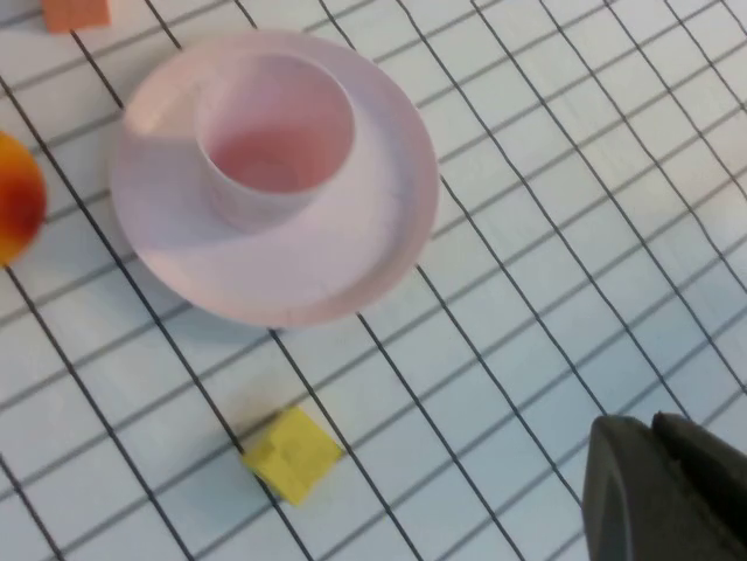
teleop here, will the plate at (363,250) fit between the pads at 20 inches open? True or false? -> True
